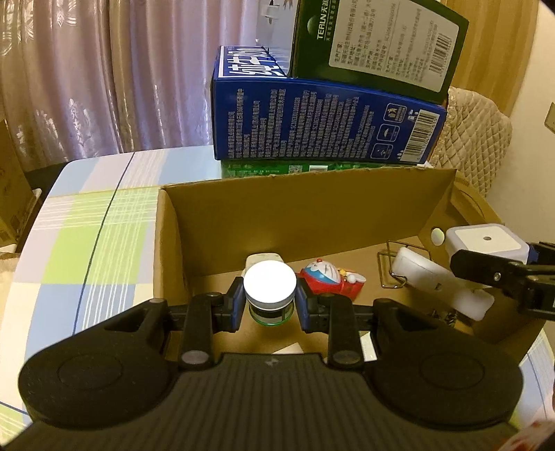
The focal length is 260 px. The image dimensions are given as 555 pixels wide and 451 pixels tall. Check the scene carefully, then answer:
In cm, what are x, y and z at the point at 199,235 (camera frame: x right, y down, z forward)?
(-6.3, 1.3, 22.3)

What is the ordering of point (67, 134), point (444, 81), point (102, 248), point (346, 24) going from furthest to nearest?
point (67, 134), point (102, 248), point (444, 81), point (346, 24)

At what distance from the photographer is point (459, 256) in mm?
136

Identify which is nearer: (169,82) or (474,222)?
(474,222)

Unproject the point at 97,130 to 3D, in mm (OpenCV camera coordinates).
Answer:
(-899, -465, 1065)

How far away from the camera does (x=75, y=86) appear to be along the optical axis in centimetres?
85.8

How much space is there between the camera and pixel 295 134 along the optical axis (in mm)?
254

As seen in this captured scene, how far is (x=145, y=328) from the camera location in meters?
0.072

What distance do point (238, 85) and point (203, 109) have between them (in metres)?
1.090

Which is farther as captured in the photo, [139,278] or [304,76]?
[139,278]

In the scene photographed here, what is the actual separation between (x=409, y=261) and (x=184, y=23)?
1.189m

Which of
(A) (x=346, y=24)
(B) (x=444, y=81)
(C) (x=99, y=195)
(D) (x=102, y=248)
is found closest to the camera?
(A) (x=346, y=24)

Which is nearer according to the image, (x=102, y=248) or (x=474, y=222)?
(x=474, y=222)

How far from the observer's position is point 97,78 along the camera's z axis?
880 millimetres

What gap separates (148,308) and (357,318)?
0.272 feet

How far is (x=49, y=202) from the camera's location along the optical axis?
1.050 ft

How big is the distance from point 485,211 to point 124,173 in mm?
529

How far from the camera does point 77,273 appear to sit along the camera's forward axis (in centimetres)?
25.1

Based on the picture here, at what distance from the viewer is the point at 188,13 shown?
2.632ft

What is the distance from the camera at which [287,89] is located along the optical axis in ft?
0.710

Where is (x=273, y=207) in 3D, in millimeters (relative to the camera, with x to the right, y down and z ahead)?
(2, -11, 224)

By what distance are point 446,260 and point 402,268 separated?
0.290 feet

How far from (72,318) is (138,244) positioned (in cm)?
13.0
